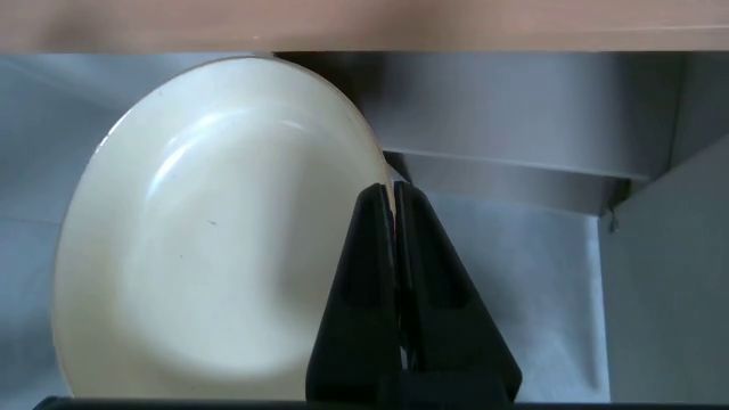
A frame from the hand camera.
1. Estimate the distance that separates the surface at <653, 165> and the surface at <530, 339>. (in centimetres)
50.5
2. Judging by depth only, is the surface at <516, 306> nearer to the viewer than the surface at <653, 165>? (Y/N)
N
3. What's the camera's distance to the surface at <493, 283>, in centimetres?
88.3
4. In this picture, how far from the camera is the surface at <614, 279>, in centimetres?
63.0
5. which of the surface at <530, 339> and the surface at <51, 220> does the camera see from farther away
surface at <530, 339>
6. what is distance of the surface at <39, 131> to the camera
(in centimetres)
56.2
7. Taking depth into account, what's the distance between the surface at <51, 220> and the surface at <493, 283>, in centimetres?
88.4
